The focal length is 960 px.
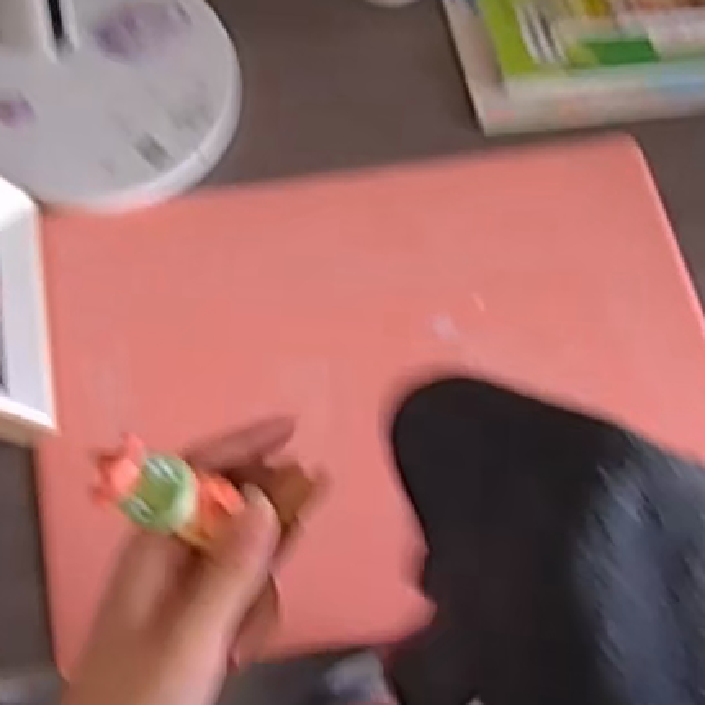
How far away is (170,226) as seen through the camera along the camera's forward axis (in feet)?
2.18

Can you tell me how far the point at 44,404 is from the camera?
0.59m

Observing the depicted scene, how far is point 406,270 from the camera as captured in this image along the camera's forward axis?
0.68 metres

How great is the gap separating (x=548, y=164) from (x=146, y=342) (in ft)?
1.02

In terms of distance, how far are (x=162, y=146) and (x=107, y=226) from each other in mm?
71

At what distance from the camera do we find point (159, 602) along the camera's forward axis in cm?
28.8

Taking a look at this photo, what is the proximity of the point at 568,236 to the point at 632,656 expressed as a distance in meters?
0.44

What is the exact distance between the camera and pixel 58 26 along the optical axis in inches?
26.38

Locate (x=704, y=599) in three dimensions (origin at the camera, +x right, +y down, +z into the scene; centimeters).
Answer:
(10.0, 7.2, 30.0)

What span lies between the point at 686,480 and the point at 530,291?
374mm

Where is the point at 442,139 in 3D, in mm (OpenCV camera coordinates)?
(63, -155, 723)

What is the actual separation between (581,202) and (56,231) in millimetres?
364

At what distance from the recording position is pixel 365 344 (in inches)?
25.83

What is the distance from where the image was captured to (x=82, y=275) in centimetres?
64.3

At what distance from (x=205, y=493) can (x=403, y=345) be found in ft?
1.24

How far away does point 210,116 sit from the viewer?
0.69 metres

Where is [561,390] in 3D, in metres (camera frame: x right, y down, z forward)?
(0.134, 0.025, 0.664)

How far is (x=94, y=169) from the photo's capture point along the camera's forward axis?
2.181 feet
